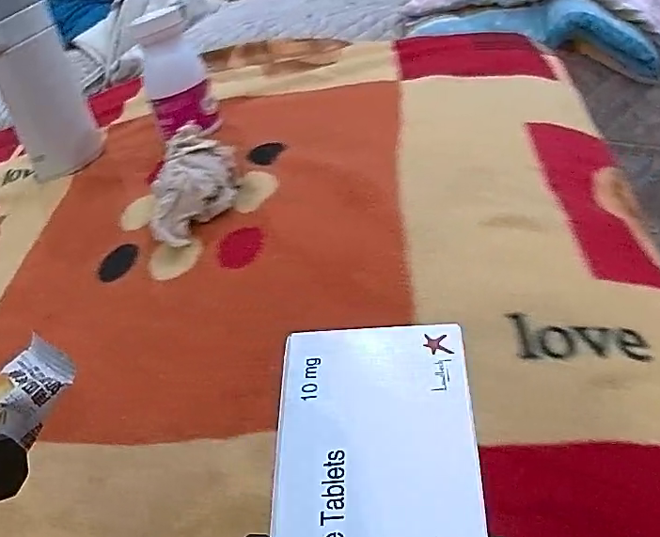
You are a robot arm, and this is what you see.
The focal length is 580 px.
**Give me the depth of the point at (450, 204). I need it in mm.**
approx. 293 millimetres

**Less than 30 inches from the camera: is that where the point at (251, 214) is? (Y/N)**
Y

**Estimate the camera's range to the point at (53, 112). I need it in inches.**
approx. 16.8 inches

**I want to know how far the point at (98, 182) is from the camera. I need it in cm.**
approx. 41.9 centimetres

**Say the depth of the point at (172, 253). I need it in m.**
approx. 0.315 metres

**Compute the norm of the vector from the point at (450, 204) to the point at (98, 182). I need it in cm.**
approx. 27.1 centimetres

